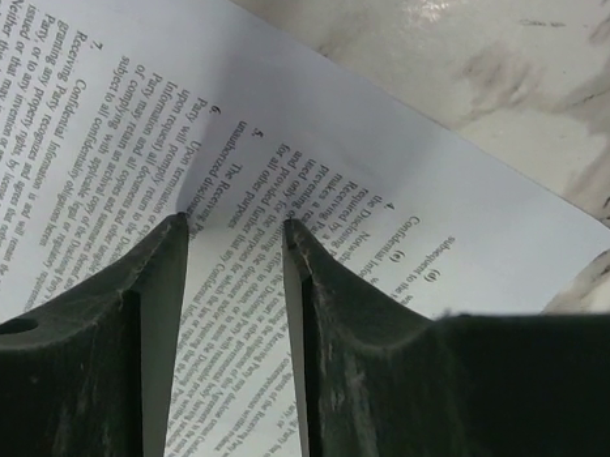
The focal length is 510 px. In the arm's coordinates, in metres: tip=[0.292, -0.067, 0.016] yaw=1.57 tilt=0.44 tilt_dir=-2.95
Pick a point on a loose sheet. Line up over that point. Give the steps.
Loose sheet: pixel (93, 107)
Going straight down, the gripper lands at: (235, 225)
Offset right in the image ≈ -0.037 m
Offset up in the image ≈ 0.037 m
Image right, in the arm's axes = (cos(yaw), sin(yaw)) = (cos(1.57), sin(1.57)) = (0.001, 1.000)
Image up, in the arm's axes = (-sin(yaw), cos(yaw)) = (-1.000, 0.001)
Move = offset right × image right + offset up × image up = -0.037 × (0.001, 1.000) + 0.037 × (-1.000, 0.001) = (-0.037, -0.037) m
Target = tip + move = (0.292, -0.067) + (-0.037, -0.037) = (0.255, -0.104) m
Length of the move = √((-0.037)² + (-0.037)²) = 0.052 m
Lined up before moving (within 0.02 m)? 0.052 ≥ 0.02, so no
